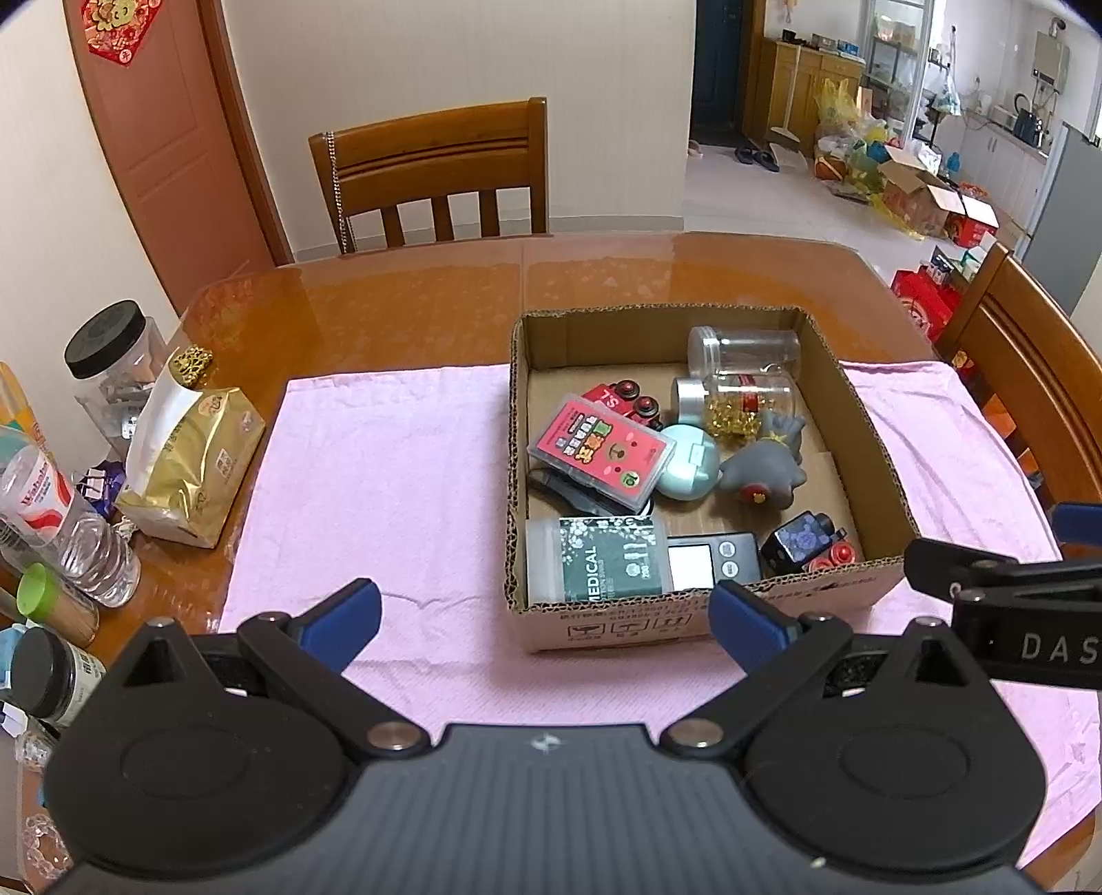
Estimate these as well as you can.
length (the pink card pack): 83mm
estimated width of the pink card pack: 55mm
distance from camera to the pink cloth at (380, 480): 390mm
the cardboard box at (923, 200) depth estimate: 2068mm
